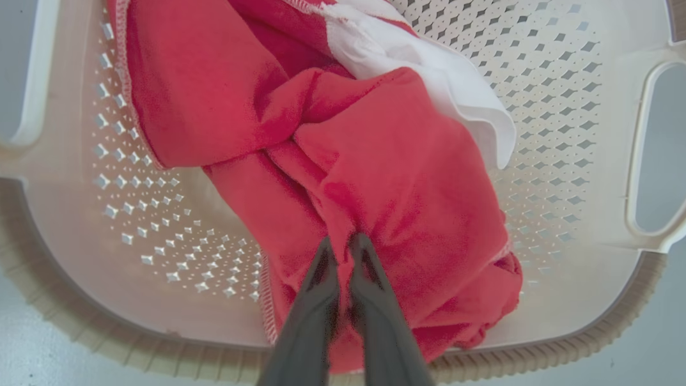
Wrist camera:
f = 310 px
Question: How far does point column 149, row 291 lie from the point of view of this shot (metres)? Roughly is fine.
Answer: Roughly 0.13 m.

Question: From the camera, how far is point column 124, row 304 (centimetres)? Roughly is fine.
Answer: Roughly 11 cm.

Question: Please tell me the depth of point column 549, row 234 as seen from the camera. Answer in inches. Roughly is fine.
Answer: Roughly 7 in.

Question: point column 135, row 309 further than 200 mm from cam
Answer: No.

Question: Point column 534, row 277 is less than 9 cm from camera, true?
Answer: No.

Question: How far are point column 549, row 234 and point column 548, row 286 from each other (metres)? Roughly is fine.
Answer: Roughly 0.04 m.

